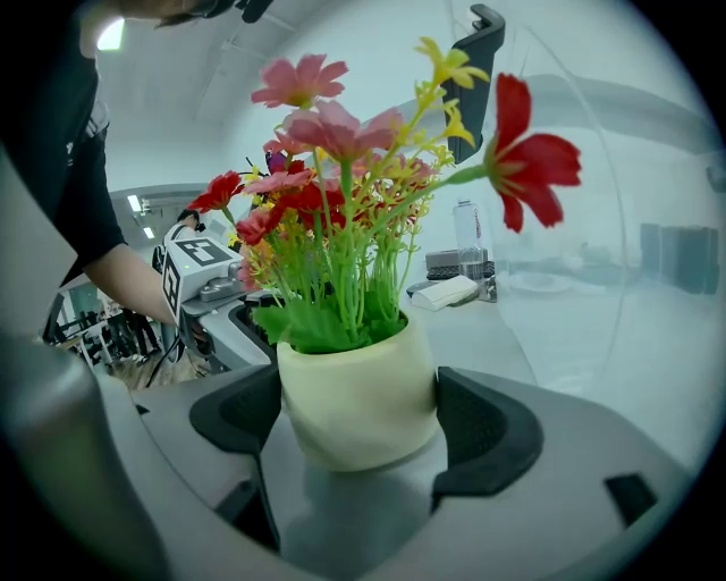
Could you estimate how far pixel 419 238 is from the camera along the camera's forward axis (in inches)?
32.25

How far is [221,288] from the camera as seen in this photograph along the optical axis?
14.1 cm

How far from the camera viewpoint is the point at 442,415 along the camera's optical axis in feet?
0.22

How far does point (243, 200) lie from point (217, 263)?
191.9 cm

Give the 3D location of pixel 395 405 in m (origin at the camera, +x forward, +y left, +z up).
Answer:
(0.060, -0.015, -0.048)

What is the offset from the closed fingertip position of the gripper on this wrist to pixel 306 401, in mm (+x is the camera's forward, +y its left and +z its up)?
(-46, 14, 6)

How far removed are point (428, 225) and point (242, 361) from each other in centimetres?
86.5

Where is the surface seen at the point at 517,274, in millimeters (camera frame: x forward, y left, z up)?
(183, -215, 16)

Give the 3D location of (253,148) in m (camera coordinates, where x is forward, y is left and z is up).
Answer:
(1.180, 0.978, 1.277)

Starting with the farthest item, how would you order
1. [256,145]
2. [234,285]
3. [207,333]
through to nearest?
[256,145] > [234,285] > [207,333]

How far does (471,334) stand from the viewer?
0.22 m

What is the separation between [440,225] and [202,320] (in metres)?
0.87

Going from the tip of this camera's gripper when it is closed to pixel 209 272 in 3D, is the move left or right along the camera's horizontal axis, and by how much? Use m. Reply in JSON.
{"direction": "left", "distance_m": 0.140}

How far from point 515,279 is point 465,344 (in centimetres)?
11.7

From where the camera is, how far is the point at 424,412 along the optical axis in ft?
0.22

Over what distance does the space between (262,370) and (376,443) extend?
0.06 m

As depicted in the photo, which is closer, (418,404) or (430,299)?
(418,404)

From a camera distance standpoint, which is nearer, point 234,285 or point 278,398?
point 278,398

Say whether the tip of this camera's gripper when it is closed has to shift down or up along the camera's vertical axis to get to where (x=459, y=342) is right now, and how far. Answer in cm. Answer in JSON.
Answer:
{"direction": "down", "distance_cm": 2.5}

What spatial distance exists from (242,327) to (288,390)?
8.5 cm

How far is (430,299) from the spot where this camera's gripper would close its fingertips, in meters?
0.26

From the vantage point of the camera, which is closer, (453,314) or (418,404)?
(418,404)

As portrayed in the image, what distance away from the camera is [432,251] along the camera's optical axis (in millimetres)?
796

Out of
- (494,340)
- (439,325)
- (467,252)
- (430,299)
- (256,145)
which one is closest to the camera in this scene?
(494,340)

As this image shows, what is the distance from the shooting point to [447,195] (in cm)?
68.3

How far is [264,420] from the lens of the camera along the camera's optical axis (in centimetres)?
6.2

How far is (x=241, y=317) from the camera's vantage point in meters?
0.14
